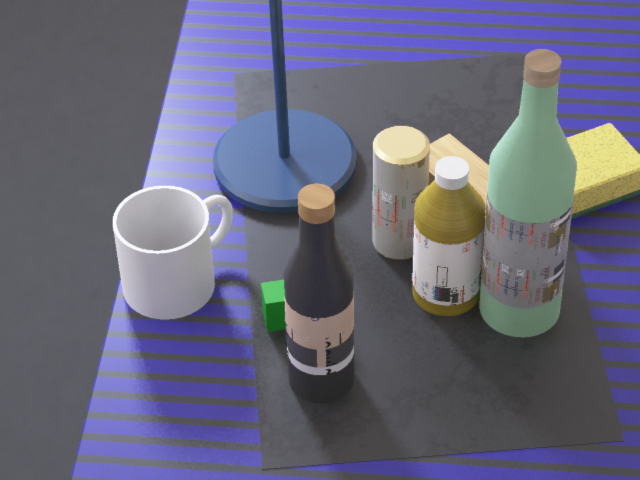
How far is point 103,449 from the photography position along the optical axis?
1.517 metres

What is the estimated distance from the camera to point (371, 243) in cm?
168.8

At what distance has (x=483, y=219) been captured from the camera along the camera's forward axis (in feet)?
5.100

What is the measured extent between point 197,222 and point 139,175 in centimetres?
112.6

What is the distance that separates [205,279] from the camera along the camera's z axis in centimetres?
161.7

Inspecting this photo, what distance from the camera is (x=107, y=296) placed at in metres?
2.560

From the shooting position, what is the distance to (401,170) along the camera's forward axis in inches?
62.29

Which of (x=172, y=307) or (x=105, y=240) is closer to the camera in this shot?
(x=172, y=307)

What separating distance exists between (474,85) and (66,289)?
0.934 m

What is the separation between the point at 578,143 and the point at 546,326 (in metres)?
0.226

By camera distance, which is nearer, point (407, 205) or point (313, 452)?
point (313, 452)

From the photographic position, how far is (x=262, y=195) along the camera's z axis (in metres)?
1.713

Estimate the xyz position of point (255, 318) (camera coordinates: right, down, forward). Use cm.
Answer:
(-6.1, 7.4, 162.2)

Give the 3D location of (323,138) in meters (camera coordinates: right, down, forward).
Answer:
(0.004, -0.105, 1.771)

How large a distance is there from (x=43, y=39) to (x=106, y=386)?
1531mm

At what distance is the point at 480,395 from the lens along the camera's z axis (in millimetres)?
1551

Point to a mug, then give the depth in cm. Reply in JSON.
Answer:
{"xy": [171, 271], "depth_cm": 157.9}

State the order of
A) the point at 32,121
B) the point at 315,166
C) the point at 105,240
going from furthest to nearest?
the point at 32,121 → the point at 105,240 → the point at 315,166
